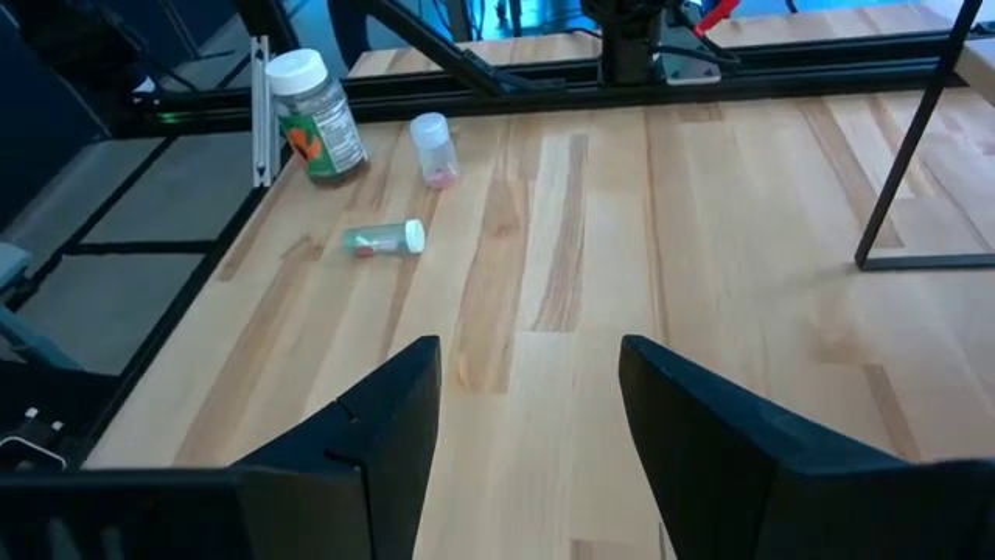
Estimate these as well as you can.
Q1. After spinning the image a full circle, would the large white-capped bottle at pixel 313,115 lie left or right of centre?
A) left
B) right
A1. A)

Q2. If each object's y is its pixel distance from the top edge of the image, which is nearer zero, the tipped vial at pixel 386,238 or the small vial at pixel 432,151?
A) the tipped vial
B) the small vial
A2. B)

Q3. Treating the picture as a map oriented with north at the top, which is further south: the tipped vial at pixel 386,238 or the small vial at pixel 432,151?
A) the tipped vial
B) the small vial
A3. A)

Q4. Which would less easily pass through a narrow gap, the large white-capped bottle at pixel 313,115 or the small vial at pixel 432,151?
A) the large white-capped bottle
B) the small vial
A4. A)

